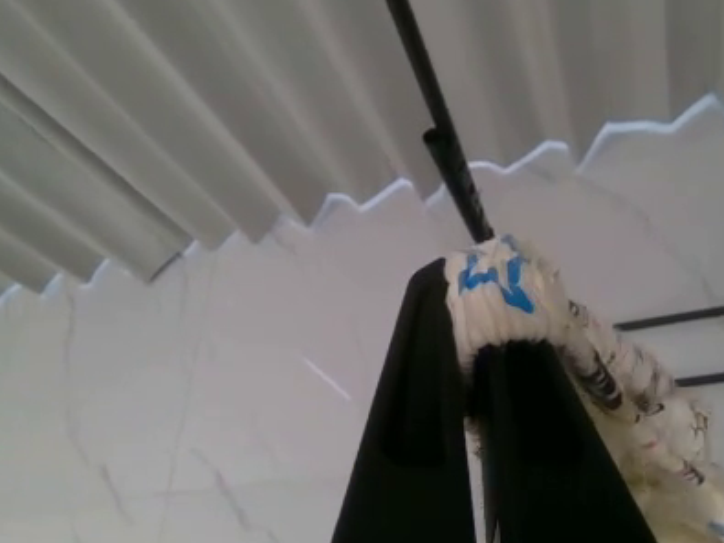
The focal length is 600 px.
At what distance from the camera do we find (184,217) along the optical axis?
1.78m

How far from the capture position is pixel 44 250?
1.95 meters

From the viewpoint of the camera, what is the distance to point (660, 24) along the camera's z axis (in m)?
1.22

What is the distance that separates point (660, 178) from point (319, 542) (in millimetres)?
1144

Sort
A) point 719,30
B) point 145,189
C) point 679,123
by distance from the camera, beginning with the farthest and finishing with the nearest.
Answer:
point 145,189 > point 679,123 > point 719,30

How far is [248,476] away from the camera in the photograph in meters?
1.41

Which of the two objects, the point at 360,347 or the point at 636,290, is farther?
the point at 360,347

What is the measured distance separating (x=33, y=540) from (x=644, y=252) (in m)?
1.68

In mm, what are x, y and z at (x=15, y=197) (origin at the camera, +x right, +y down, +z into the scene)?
(-966, -206, 1746)

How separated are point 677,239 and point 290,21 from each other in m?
0.97

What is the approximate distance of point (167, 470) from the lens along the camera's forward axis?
151.2 cm

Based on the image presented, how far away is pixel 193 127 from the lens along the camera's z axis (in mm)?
1520

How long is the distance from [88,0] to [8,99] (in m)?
0.38

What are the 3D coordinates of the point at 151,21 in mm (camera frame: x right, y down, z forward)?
(-425, -509, 1261)

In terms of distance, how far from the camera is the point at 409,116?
4.857 feet

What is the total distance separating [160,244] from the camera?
6.204 ft

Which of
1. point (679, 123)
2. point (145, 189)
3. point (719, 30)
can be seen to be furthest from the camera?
point (145, 189)

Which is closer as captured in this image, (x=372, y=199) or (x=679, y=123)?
(x=679, y=123)

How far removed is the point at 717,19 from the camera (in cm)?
122.6

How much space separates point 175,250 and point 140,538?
0.85 metres

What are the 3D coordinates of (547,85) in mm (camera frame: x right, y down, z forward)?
(435, -433, 1372)

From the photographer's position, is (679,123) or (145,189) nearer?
(679,123)

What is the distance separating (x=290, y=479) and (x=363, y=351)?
346 mm
